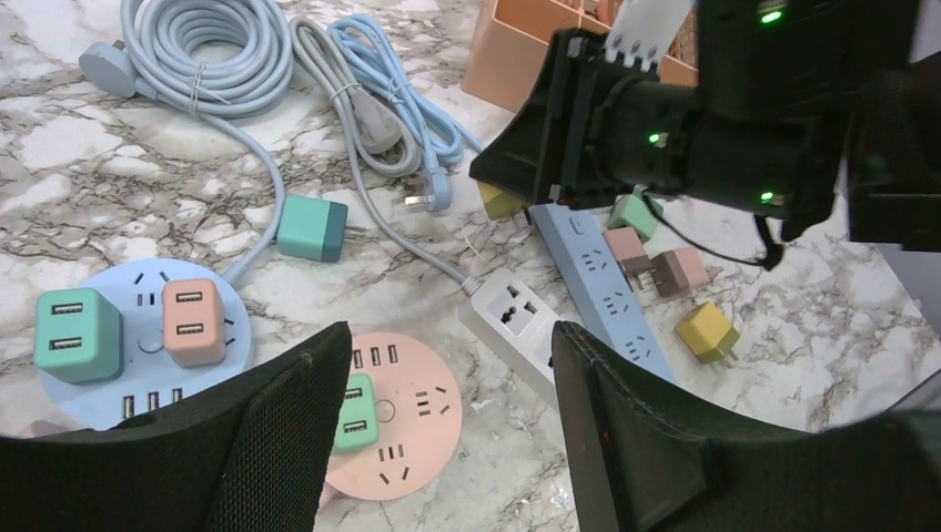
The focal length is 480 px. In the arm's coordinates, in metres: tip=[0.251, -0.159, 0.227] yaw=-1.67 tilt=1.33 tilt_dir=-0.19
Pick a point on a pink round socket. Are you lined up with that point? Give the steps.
Pink round socket: at (405, 415)
Spot straight below the gripper: (373, 406)
Gap right in the image ≈ 0.029 m
Gap up in the image ≈ 0.003 m
Image right, in the arm's axes = (cos(yaw), sin(yaw)) = (cos(-1.67), sin(-1.67)) = (-0.099, -0.995)
Image up, in the arm's axes = (-sin(yaw), cos(yaw)) = (0.995, -0.099)
Move = gap right × image right + gap up × image up = 0.029 × (-0.099, -0.995) + 0.003 × (0.995, -0.099) = (0.000, -0.029) m
Target = tip + move = (0.251, -0.159) + (0.000, -0.029) = (0.251, -0.188) m
Distance to move = √(0.000² + (-0.029)²) = 0.029 m
Lined up (within 0.02 m)? 0.029 ≥ 0.02, so no
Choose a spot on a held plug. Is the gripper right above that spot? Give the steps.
Held plug: at (499, 202)
Spot straight below the gripper: (373, 406)
Gap right in the image ≈ 0.076 m
Gap up in the image ≈ 0.145 m
Image right, in the arm's axes = (cos(yaw), sin(yaw)) = (cos(-1.67), sin(-1.67)) = (-0.099, -0.995)
Image up, in the arm's axes = (-sin(yaw), cos(yaw)) = (0.995, -0.099)
Move = gap right × image right + gap up × image up = 0.076 × (-0.099, -0.995) + 0.145 × (0.995, -0.099) = (0.137, -0.090) m
Target = tip + move = (0.251, -0.159) + (0.137, -0.090) = (0.388, -0.249) m
Distance to move = √(0.137² + (-0.090)²) = 0.164 m
Lined up (within 0.02 m)? 0.164 ≥ 0.02, so no
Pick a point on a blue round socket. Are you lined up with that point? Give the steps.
Blue round socket: at (132, 344)
Spot straight below the gripper: (373, 406)
Gap right in the image ≈ -0.136 m
Gap up in the image ≈ 0.035 m
Image right, in the arm's axes = (cos(yaw), sin(yaw)) = (cos(-1.67), sin(-1.67)) = (-0.099, -0.995)
Image up, in the arm's axes = (-sin(yaw), cos(yaw)) = (0.995, -0.099)
Move = gap right × image right + gap up × image up = -0.136 × (-0.099, -0.995) + 0.035 × (0.995, -0.099) = (0.048, 0.132) m
Target = tip + move = (0.251, -0.159) + (0.048, 0.132) = (0.299, -0.027) m
Distance to move = √(0.048² + 0.132²) = 0.140 m
Lined up (within 0.02 m)? 0.140 ≥ 0.02, so no
